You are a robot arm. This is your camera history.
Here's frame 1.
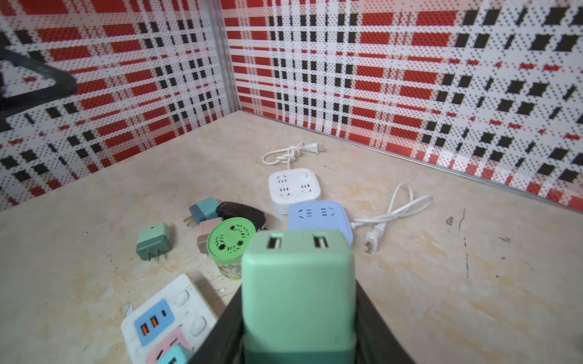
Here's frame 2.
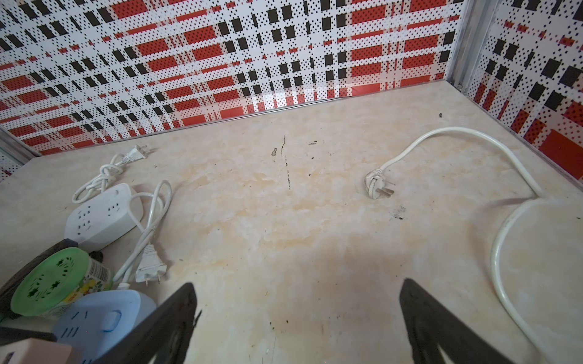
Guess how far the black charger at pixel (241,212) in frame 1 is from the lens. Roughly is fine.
0.34 meters.

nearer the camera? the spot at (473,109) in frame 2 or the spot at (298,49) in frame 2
The spot at (473,109) in frame 2.

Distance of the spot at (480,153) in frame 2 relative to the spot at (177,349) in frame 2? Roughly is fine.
0.39 meters.

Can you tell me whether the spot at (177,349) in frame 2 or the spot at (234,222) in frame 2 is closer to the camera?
The spot at (177,349) in frame 2.

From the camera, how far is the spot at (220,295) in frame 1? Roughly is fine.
0.29 meters.

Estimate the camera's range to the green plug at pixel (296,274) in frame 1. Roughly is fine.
0.07 meters.

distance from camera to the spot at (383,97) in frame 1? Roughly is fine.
0.53 meters.

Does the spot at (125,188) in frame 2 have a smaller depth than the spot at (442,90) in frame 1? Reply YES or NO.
YES.

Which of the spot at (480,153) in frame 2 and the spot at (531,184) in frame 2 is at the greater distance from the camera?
The spot at (480,153) in frame 2.

